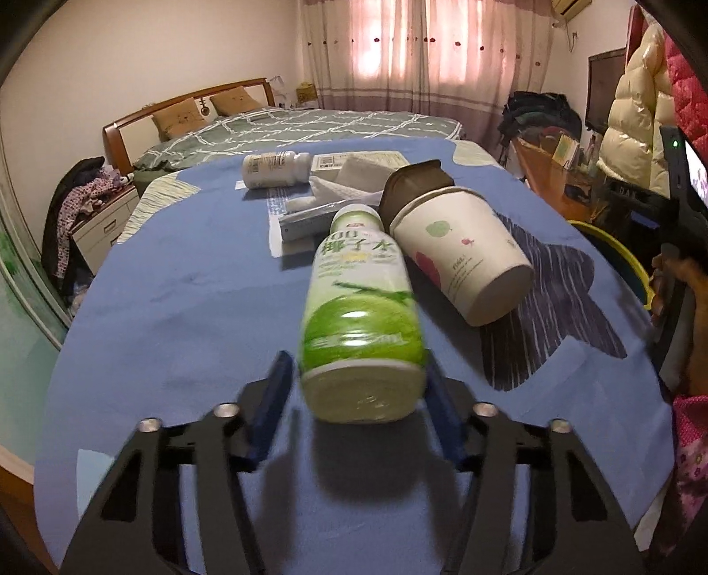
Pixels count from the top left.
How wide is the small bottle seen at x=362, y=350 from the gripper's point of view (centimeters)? About 4.5 centimeters.
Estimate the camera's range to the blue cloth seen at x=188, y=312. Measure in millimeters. It's roughly 177 millimeters from the lens.
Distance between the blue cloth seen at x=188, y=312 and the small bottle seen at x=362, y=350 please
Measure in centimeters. ~15.4 centimeters
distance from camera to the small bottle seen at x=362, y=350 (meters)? Around 0.088 meters.
